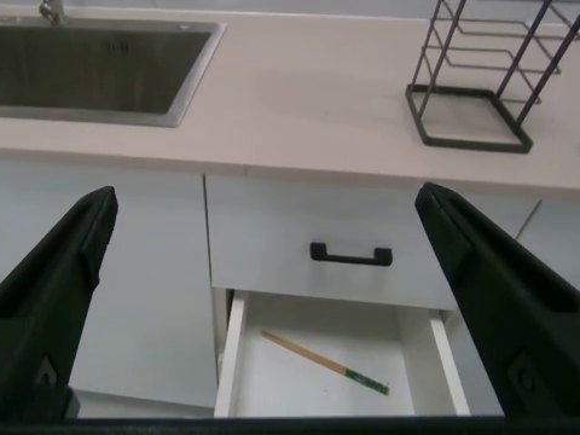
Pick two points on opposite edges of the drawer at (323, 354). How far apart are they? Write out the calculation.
True size ~ 32.4 cm
Endpoints: (224, 354), (451, 354)
Size in pixels = 451 - 224 = 227 px
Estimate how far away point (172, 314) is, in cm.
63.8
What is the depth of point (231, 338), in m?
0.570
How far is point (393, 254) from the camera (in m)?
0.506
